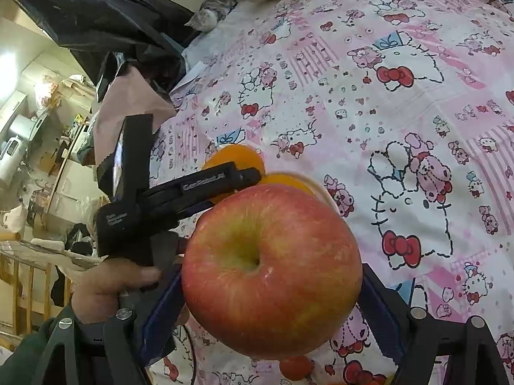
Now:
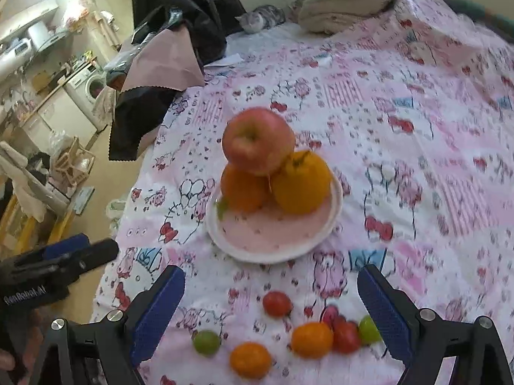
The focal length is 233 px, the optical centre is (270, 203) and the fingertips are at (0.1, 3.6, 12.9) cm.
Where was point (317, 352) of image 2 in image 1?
out of view
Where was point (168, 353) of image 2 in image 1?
out of view
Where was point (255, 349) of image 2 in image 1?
out of view
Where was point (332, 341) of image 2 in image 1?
out of view
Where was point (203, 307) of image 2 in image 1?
[233, 370]
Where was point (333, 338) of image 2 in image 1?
out of view
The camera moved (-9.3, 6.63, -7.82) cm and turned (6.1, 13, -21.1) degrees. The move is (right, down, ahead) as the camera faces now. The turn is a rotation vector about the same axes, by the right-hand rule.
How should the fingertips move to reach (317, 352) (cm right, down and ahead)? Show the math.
Match in image 1: out of view, so can't triangulate
Depth ≈ 19.6 cm
Right of the camera ≈ 4.7 cm
Down from the camera ≈ 15.1 cm
Offset = (right, down, depth) − fingertips = (4.7, 15.1, 19.6) − (0.1, 3.6, 12.9) = (4.6, 11.5, 6.7) cm
Between the fingers? no
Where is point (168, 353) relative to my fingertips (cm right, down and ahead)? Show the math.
Match in image 1: out of view, so can't triangulate
Depth ≈ 23.9 cm
Right of the camera ≈ -13.5 cm
Down from the camera ≈ 19.9 cm
Offset = (right, down, depth) − fingertips = (-13.5, 19.9, 23.9) − (0.1, 3.6, 12.9) = (-13.6, 16.3, 11.0) cm
Between the fingers? no
